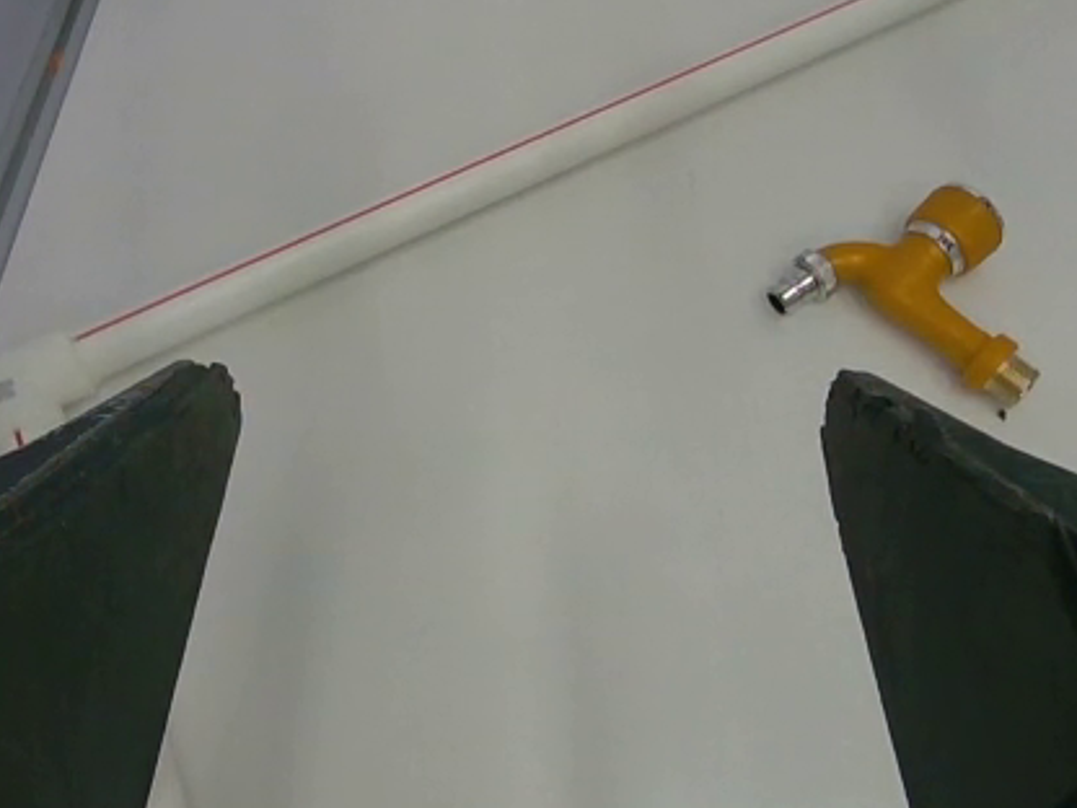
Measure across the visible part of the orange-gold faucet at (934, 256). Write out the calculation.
Real size ≈ 7.1 cm
Opposite edges: (905, 328), (963, 187)
Apparent size = sqrt((963 - 905)^2 + (328 - 187)^2) = 152 px
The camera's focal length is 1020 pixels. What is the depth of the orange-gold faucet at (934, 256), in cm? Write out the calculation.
Depth = focal length * real size / apparent size = 1020 * 7.1 / 152 = 47.6 cm
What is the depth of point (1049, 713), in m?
0.086
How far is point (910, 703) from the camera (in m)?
0.117
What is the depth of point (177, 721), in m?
0.369
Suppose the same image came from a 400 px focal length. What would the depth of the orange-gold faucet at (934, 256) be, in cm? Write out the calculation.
Depth = focal length * real size / apparent size = 400 * 7.1 / 152 = 18.7 cm
